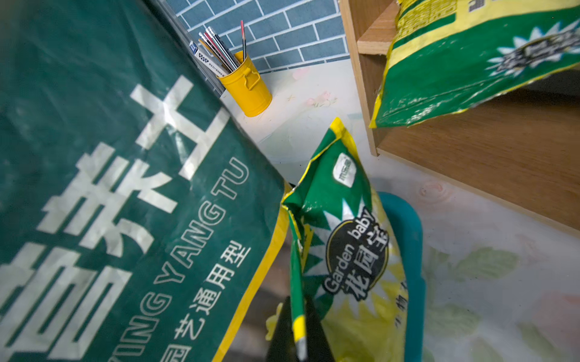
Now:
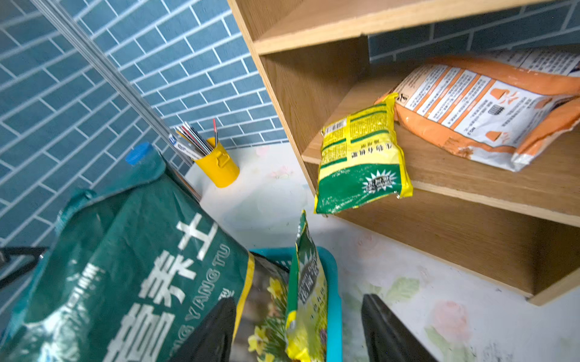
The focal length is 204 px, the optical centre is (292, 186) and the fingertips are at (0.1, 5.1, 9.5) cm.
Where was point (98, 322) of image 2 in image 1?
out of view
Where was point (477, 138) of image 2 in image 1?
out of view
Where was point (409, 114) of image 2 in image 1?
out of view
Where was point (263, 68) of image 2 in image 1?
out of view
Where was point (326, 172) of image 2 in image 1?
[404, 52]
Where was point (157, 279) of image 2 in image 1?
[87, 200]
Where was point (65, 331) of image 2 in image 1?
out of view
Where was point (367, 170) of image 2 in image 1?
[504, 32]
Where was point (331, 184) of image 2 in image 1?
[412, 72]
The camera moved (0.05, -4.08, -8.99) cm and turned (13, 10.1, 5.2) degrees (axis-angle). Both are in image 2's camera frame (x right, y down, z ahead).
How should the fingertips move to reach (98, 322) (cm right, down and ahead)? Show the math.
Match in image 1: out of view, so can't triangulate
Depth by eye ≈ 13.0 cm
Right of the camera ≈ -12.4 cm
Down from the camera ≈ 8.1 cm
Offset = (right, down, depth) - fingertips = (-12.4, 8.1, 13.0) - (0.1, 5.1, 9.5) = (-12.5, 3.0, 3.5) cm
Between the fingers? no
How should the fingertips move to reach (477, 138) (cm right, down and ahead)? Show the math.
Match in image 1: out of view, so can't triangulate
Depth by eye ≈ 21.1 cm
Right of the camera ≈ 19.2 cm
Down from the camera ≈ -4.7 cm
Offset = (right, down, depth) - fingertips = (19.2, -4.7, 21.1) - (0.1, 5.1, 9.5) = (19.1, -9.8, 11.6) cm
Between the fingers? no
